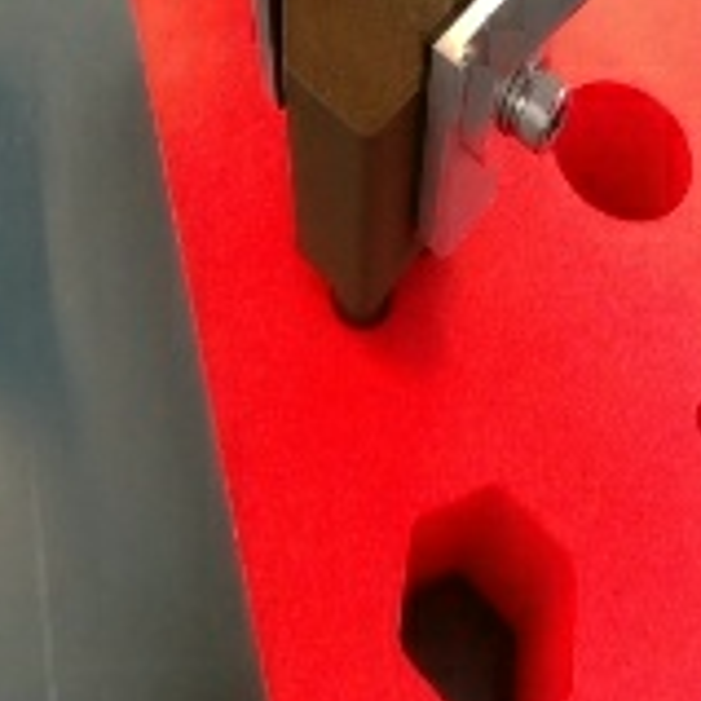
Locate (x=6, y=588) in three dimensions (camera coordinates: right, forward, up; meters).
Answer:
(-0.089, 0.178, -0.046)

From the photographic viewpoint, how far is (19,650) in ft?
0.568

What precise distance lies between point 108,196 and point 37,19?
74 mm

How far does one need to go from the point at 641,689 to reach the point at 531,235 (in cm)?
7.5

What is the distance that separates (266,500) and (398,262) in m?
0.044

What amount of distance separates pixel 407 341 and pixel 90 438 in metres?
0.098

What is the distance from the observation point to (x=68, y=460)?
0.191 m

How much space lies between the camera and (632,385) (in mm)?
149

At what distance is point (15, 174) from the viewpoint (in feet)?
0.742

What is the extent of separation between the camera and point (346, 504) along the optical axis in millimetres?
137

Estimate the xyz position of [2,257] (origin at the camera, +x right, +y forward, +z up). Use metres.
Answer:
(-0.111, 0.214, 0.022)

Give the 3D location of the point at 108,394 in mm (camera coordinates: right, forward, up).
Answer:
(-70, 199, -9)

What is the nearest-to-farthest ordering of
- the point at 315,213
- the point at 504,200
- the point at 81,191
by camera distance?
the point at 315,213, the point at 504,200, the point at 81,191

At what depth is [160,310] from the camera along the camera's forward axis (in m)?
0.209

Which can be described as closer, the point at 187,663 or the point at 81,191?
the point at 187,663

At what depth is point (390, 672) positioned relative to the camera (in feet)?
0.412

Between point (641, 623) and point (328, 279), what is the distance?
3.03 inches

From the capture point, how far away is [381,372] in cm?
14.8

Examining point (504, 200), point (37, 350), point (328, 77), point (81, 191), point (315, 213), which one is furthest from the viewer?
point (81, 191)

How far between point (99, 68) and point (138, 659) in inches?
6.20

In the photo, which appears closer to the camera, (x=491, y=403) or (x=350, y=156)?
(x=350, y=156)

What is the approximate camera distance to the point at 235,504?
0.445 ft
